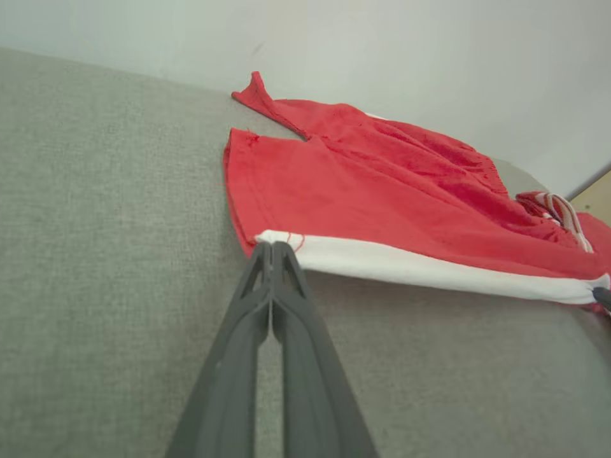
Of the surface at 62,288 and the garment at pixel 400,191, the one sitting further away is the garment at pixel 400,191.
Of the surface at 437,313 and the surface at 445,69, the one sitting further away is the surface at 445,69.
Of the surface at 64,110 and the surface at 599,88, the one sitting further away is the surface at 599,88.
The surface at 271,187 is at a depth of 0.193 m.
